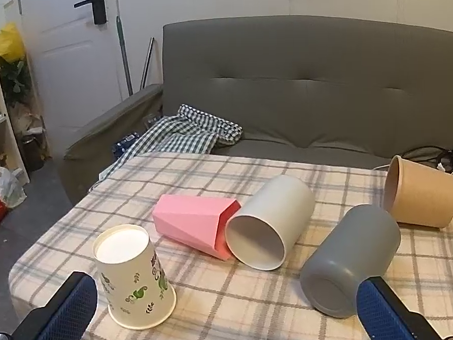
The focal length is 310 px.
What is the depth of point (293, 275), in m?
0.32
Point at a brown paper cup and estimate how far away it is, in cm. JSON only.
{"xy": [421, 193], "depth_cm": 32.0}
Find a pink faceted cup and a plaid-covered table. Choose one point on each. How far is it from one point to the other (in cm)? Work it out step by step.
Pink faceted cup: pixel (196, 223), depth ≈ 32.9 cm
Plaid-covered table: pixel (269, 317), depth ≈ 27.3 cm
Difference across the image ≈ 11.0 cm
Depth difference = 32.9 - 27.3 = 5.6 cm
Distance = √(difference across the image² + depth difference²) = √(11.0² + 5.6²) = 12.3 cm
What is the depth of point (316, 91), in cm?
97.8
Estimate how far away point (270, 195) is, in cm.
33.3
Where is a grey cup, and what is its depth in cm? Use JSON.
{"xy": [350, 259], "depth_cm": 24.4}
